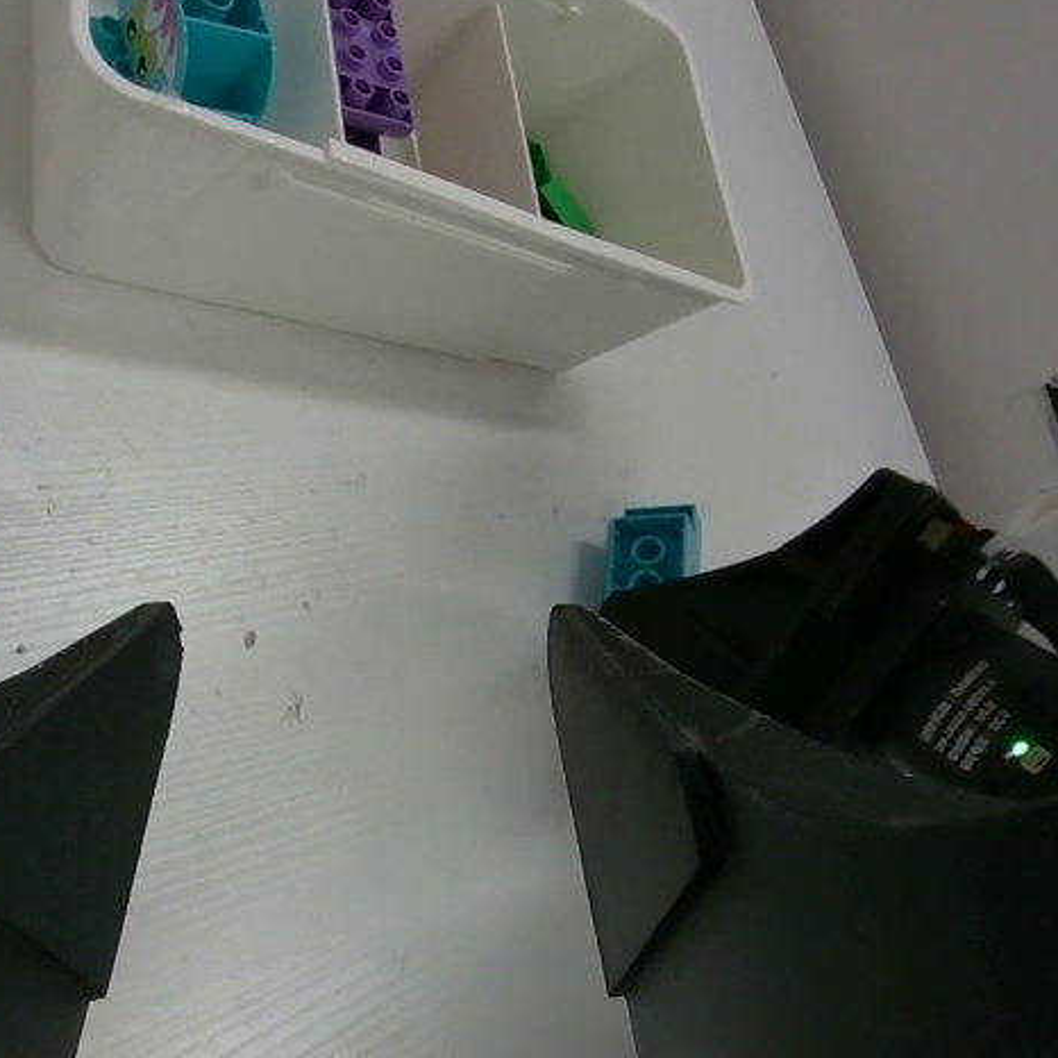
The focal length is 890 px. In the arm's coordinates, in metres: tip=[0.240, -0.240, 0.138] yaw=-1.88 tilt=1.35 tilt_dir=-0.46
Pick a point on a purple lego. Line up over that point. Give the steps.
Purple lego: at (366, 37)
Spot straight below the gripper: (118, 740)
Error right in the image ≈ 0.043 m
Error up in the image ≈ 0.259 m
Image right, in the arm's axes = (cos(yaw), sin(yaw)) = (cos(-1.88), sin(-1.88)) = (-0.304, -0.953)
Image up, in the arm's axes = (-sin(yaw), cos(yaw)) = (0.953, -0.304)
Move = error right · image right + error up · image up = 0.043 · (-0.304, -0.953) + 0.259 · (0.953, -0.304) = (0.234, -0.120) m
Target = tip + move = (0.240, -0.240) + (0.234, -0.120) = (0.474, -0.360) m
Length of the move = √(0.234² + (-0.120)²) = 0.263 m
Already lined up (within 0.02 m)? 0.263 ≥ 0.02, so no
